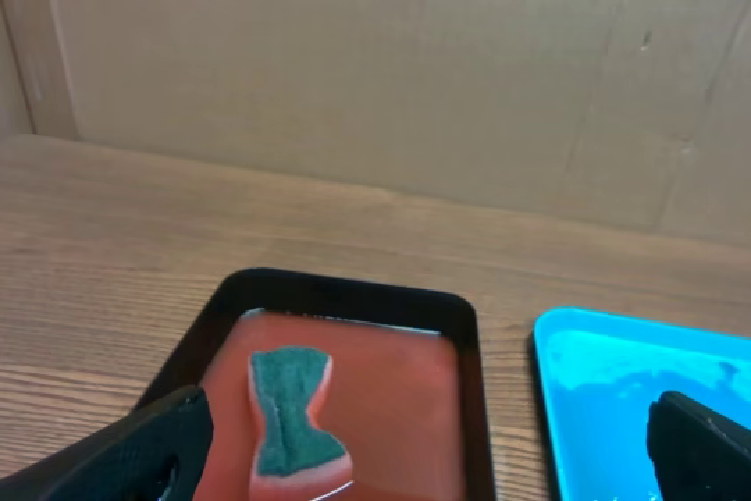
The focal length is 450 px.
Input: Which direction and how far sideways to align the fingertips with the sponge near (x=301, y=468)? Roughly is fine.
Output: 6 centimetres left
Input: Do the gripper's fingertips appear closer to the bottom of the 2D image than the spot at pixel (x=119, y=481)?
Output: no
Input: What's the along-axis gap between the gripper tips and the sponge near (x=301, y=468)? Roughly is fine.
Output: 8 centimetres
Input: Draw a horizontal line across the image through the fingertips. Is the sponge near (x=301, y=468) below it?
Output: yes
